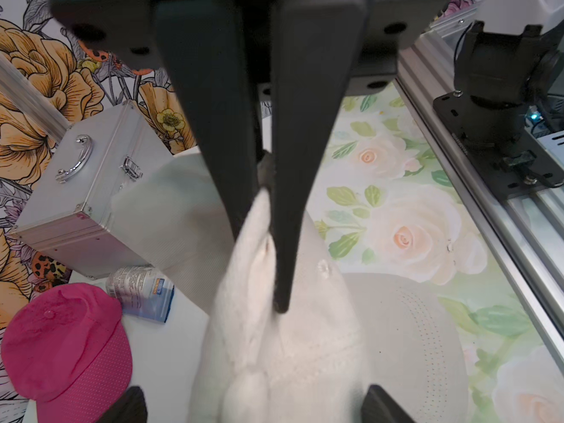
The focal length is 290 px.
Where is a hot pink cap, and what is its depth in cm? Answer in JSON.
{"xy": [65, 345], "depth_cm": 44.2}
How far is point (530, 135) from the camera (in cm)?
36.9
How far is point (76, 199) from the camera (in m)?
0.423
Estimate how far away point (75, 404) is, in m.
0.413
